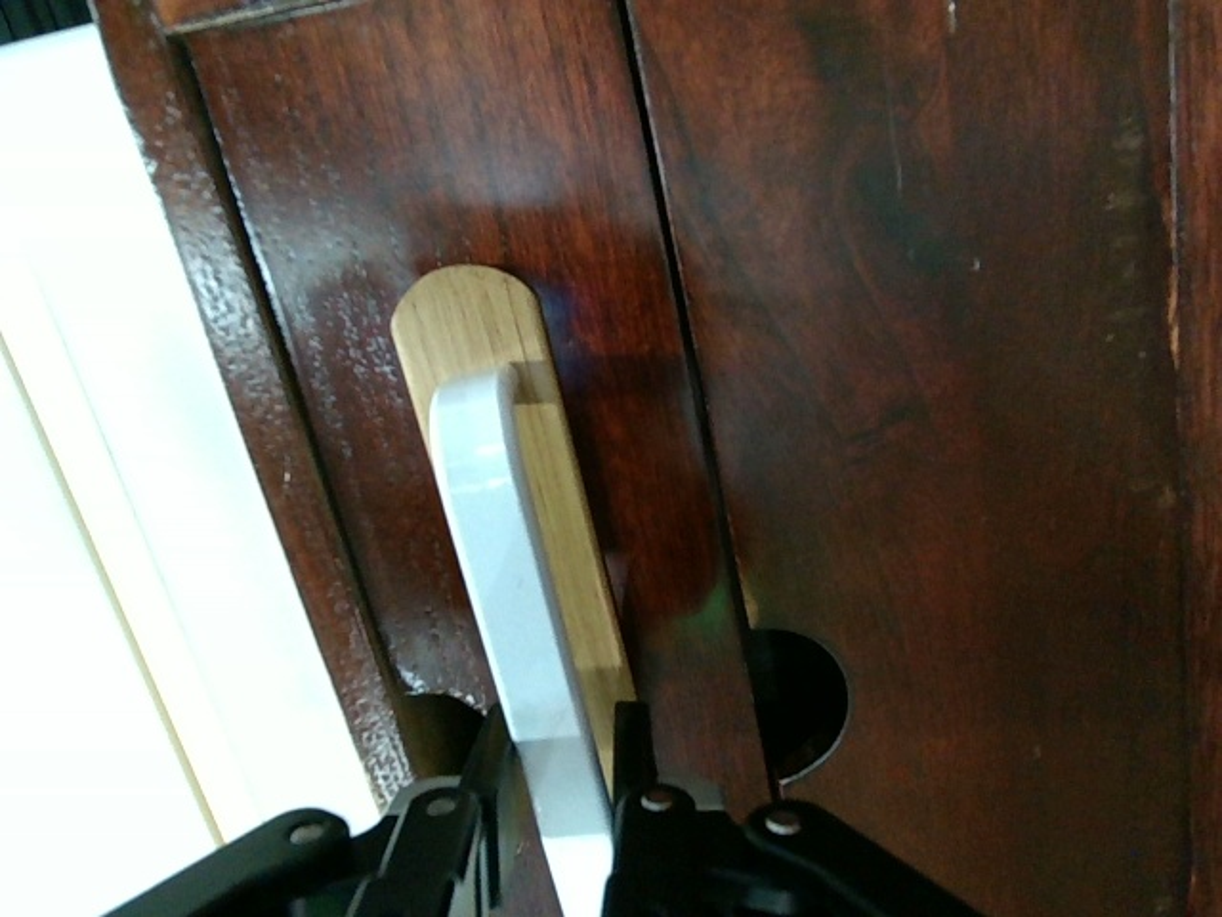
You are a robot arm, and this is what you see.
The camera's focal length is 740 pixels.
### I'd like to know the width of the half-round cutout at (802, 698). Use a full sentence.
The half-round cutout at (802, 698) measures 21 mm across.

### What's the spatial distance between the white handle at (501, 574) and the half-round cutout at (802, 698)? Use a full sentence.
Measured point to point, the white handle at (501, 574) and the half-round cutout at (802, 698) are 85 mm apart.

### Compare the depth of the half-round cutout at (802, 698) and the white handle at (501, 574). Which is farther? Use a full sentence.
Given the half-round cutout at (802, 698) and the white handle at (501, 574), the farther one from the lens is the half-round cutout.

